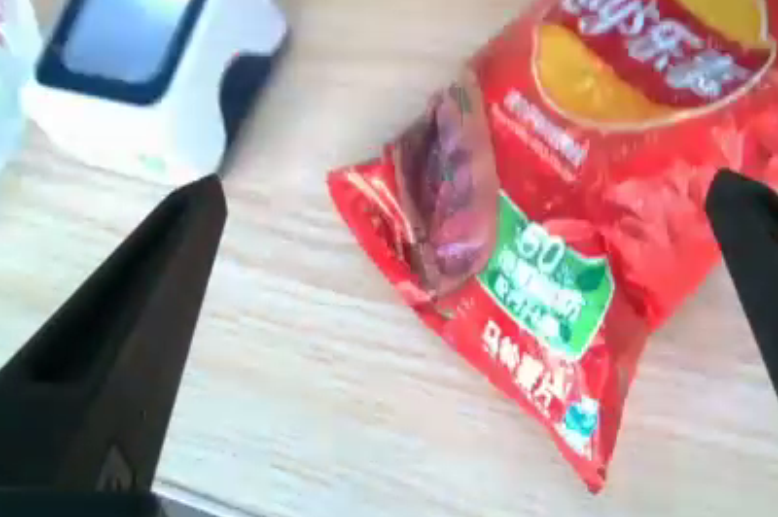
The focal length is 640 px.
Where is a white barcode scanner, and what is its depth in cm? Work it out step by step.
Pixel: (164, 45)
Opposite edges: (63, 10), (254, 96)
Span in the image = sqrt((254 - 63)**2 + (96 - 10)**2) = 209 px
Actual span ~ 10.6 cm
Distance = focal length * actual span / span in the image = 640 * 10.6 / 209 = 32.5 cm
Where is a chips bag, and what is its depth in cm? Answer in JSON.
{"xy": [730, 45], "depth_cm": 21.3}
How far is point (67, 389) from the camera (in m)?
0.075
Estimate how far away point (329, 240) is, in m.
0.319
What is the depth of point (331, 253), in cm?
31.6
